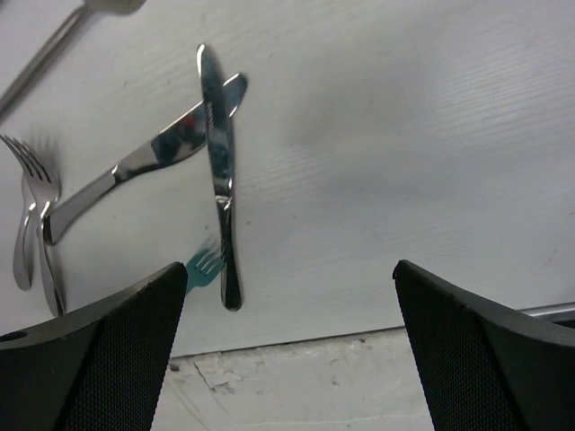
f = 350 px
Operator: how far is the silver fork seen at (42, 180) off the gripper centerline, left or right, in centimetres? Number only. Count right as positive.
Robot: -18.6
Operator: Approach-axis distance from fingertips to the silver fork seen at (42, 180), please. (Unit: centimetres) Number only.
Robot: 10.7
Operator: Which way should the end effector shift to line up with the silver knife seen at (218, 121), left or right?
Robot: left
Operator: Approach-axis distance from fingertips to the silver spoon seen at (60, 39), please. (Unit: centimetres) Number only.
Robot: 13.5
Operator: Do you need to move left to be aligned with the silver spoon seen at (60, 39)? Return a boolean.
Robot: True
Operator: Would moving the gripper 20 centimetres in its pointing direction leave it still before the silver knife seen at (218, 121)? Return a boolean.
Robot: False
